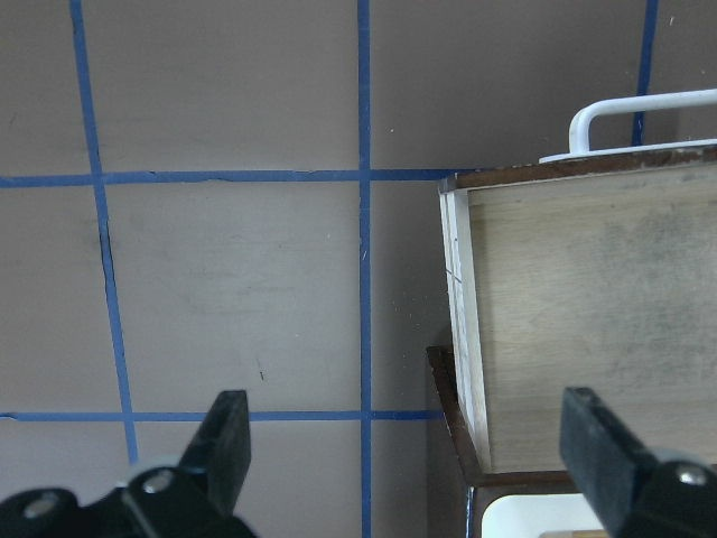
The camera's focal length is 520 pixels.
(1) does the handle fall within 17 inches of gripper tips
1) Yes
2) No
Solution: 1
